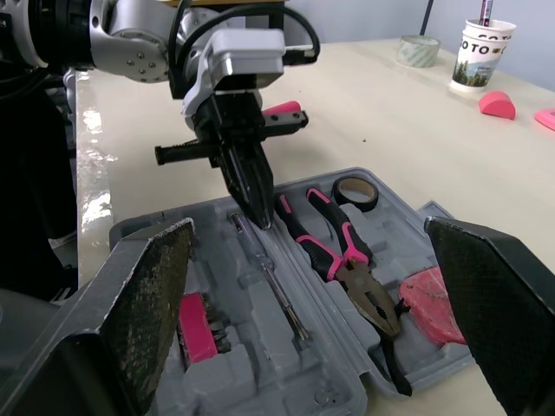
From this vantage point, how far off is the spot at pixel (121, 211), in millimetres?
312
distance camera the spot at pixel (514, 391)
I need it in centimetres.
6.5
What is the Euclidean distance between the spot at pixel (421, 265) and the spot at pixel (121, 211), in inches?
10.3
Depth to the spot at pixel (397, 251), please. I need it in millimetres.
268
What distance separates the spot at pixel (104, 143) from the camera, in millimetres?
413
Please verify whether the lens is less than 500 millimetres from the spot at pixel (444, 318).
Yes
